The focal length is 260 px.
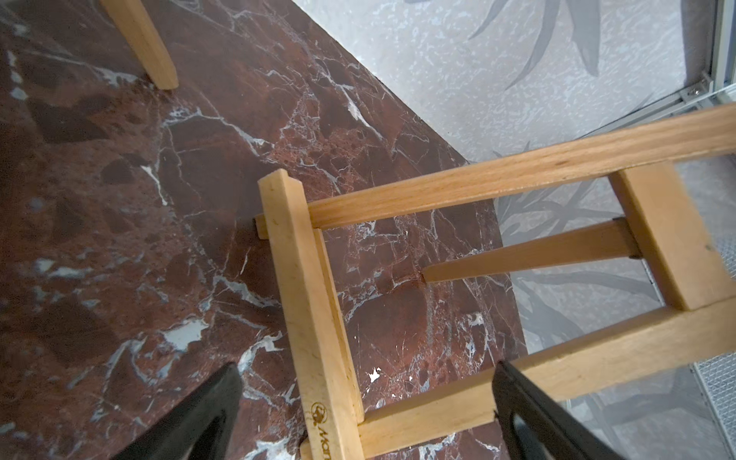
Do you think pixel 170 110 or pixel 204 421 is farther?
pixel 170 110

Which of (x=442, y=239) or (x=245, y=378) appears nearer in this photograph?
(x=245, y=378)

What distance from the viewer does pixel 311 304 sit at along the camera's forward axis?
0.154m

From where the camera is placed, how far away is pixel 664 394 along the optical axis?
0.410 metres

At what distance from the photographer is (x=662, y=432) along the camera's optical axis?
1.316 feet

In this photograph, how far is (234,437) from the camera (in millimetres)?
155

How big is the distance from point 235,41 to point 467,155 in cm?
52.5

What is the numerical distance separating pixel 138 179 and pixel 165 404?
0.410ft

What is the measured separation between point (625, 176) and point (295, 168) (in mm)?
232

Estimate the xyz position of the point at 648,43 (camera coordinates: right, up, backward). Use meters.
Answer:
(0.442, 0.272, -0.404)

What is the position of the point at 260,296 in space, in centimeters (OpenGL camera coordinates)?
(-7.9, -4.7, -19.1)

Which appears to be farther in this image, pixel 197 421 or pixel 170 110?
pixel 170 110

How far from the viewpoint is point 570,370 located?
12.7 cm

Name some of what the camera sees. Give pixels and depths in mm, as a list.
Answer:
- pale wooden easel (311, 319): 152 mm

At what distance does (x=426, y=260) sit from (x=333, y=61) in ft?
0.913

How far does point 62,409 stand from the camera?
11.7 centimetres

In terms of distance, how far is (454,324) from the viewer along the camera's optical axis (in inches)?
13.89

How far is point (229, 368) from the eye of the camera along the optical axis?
0.089m
